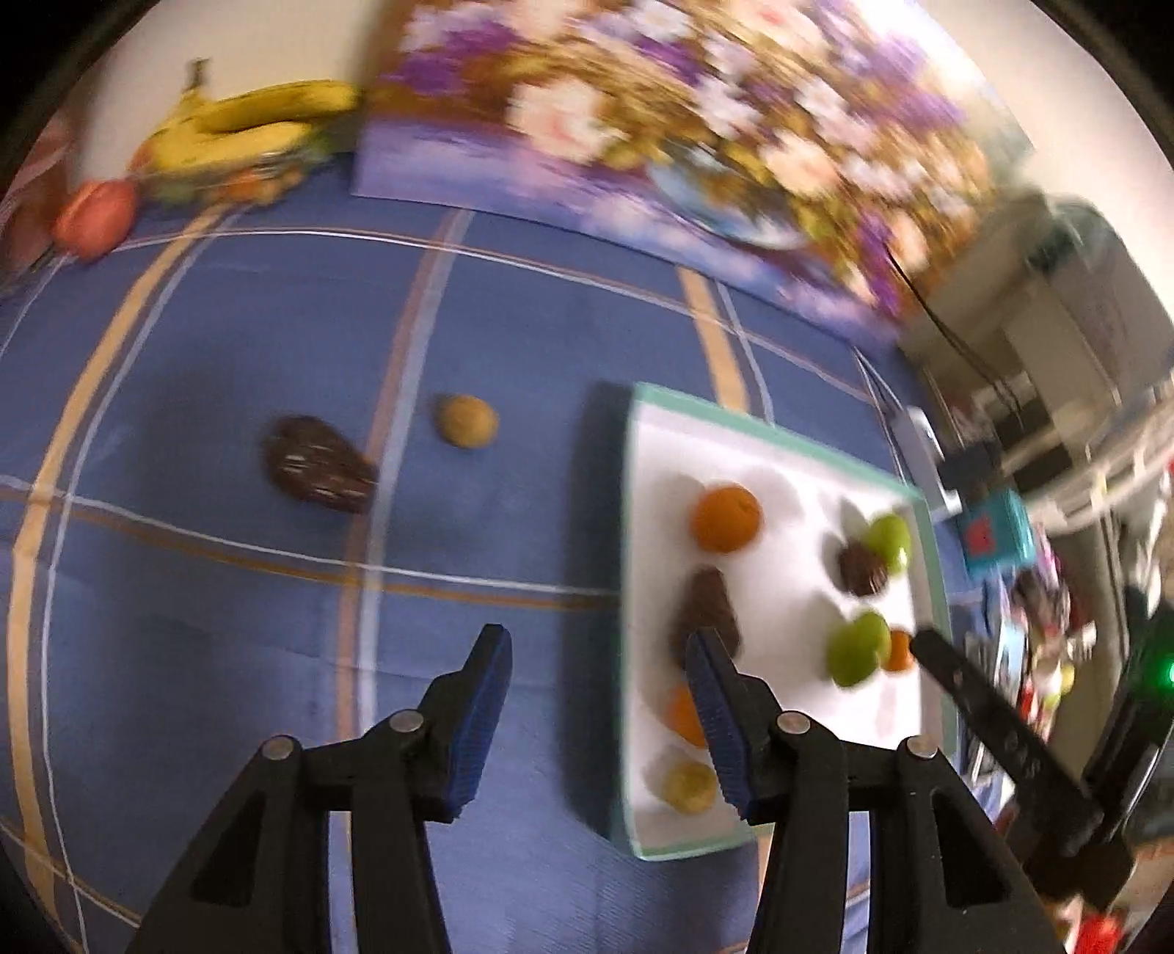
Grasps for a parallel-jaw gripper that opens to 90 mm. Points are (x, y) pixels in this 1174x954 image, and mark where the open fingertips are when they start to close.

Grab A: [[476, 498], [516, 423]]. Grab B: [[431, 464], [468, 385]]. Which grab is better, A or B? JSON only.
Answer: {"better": "B", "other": "slips"}

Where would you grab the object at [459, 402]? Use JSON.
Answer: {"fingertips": [[419, 419], [510, 438]]}

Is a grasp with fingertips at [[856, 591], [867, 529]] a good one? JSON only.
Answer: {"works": false, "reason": "too_narrow"}

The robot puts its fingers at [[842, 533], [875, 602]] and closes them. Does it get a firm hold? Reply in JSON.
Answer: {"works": true}

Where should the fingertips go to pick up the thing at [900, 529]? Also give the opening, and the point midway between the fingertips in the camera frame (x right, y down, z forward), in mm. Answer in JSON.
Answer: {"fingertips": [[852, 608], [869, 517]], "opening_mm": 86, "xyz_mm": [193, 31, 280]}

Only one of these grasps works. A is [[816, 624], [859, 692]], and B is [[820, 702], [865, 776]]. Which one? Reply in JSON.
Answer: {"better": "A", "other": "misses"}

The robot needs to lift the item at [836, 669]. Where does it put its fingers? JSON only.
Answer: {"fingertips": [[830, 601], [857, 699]]}

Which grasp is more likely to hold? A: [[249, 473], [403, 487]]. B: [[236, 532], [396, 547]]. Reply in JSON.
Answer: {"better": "A", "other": "misses"}

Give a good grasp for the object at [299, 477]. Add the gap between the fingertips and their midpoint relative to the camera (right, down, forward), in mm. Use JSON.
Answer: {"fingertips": [[297, 529], [353, 424]], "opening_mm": 57, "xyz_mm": [-120, -19, 175]}

